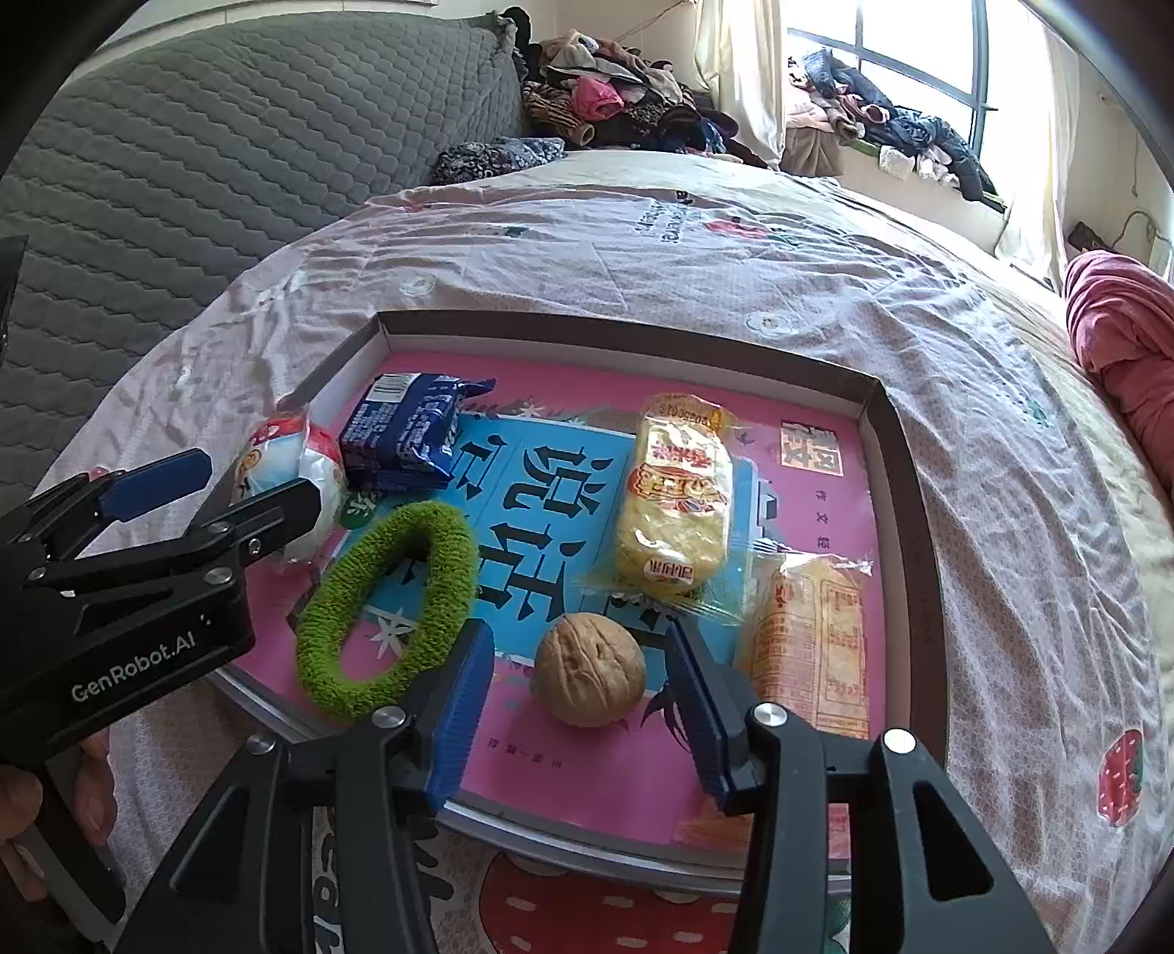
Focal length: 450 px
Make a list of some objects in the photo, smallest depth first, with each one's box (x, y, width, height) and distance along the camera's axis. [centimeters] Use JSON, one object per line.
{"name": "wrapped bread snack", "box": [676, 552, 195, 306], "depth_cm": 11.4}
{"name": "shallow rectangular box", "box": [214, 311, 733, 584], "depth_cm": 11.5}
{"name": "wrapped bread snack", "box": [614, 393, 119, 205], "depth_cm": 14.5}
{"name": "green fuzzy ring", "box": [296, 501, 182, 219], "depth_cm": 15.1}
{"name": "blue snack packet", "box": [339, 374, 157, 117], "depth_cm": 18.3}

